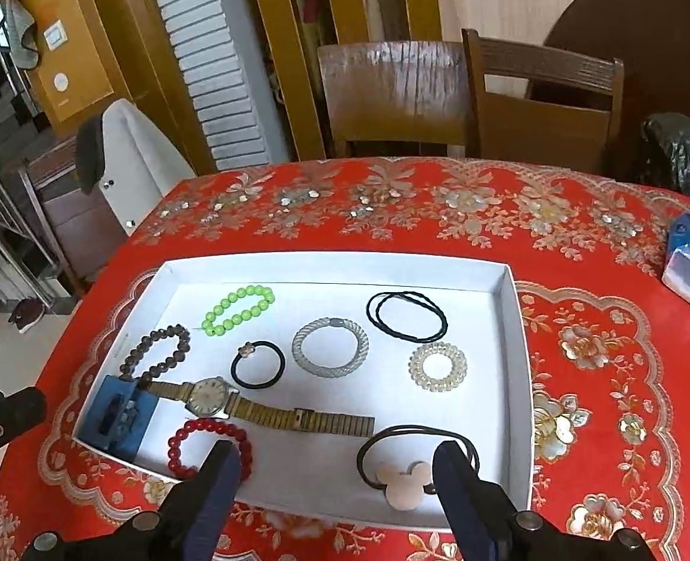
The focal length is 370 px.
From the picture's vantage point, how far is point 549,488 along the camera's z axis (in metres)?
0.185

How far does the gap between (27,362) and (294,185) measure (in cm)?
200.3

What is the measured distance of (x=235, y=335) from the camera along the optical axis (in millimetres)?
310

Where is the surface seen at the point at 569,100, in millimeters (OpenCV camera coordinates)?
(573, -502, 747)

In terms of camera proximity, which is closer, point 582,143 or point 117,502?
point 117,502

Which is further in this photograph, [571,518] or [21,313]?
[21,313]

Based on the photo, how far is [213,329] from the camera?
1.027 feet

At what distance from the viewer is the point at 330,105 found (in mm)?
866

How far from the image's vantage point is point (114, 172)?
734 millimetres

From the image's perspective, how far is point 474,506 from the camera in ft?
0.240

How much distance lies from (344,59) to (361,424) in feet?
2.758

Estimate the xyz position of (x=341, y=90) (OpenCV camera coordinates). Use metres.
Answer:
(-0.004, -0.479, 0.835)

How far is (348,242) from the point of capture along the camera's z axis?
1.264ft

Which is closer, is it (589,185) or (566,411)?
(566,411)

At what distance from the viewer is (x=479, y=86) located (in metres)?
0.685

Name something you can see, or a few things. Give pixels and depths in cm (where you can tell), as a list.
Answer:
- blue box (119, 411): 23.9 cm
- white tray (518, 384): 22.7 cm
- clear coil ring (330, 346)
- red flowered cloth (596, 349): 25.5 cm
- gold watch (208, 397): 25.7 cm
- brown bead bracelet (155, 356)

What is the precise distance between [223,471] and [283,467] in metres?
0.148

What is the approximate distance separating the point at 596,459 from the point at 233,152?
3.743 ft
